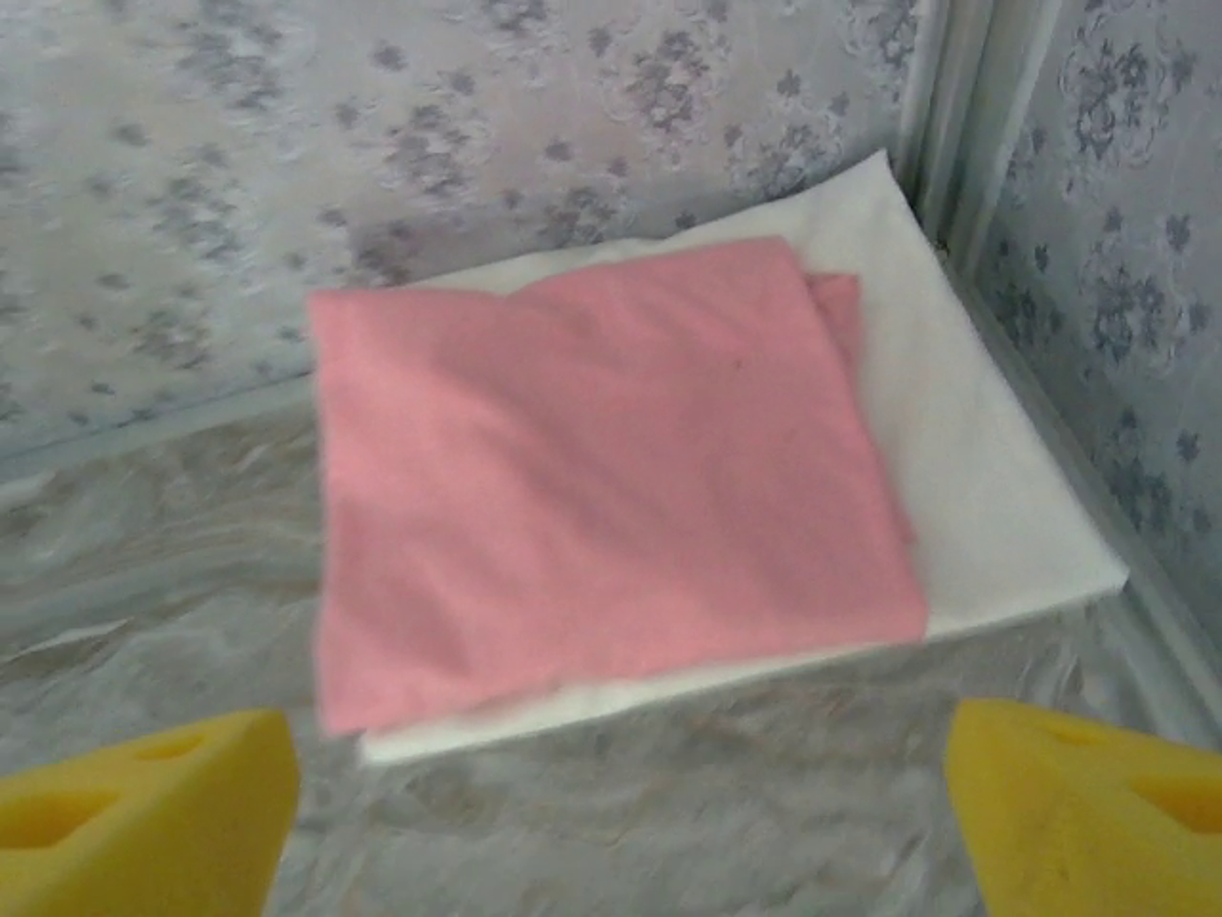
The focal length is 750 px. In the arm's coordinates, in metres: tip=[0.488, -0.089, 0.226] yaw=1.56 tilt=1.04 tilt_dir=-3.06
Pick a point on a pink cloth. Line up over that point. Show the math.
Pink cloth: at (600, 472)
Where the gripper would land: (718, 880)
Error right in the image ≈ -0.031 m
Error up in the image ≈ 0.140 m
Image right, in the arm's axes = (cos(yaw), sin(yaw)) = (cos(1.56), sin(1.56)) = (0.011, 1.000)
Image up, in the arm's axes = (-sin(yaw), cos(yaw)) = (-1.000, 0.011)
Move = error right * image right + error up * image up = -0.031 * (0.011, 1.000) + 0.140 * (-1.000, 0.011) = (-0.140, -0.029) m
Goal = tip + move = (0.488, -0.089) + (-0.140, -0.029) = (0.348, -0.118) m
Distance to move = sqrt((-0.140)^2 + (-0.029)^2) = 0.143 m
Already lined up (within 0.02 m)? 0.143 >= 0.02, so no
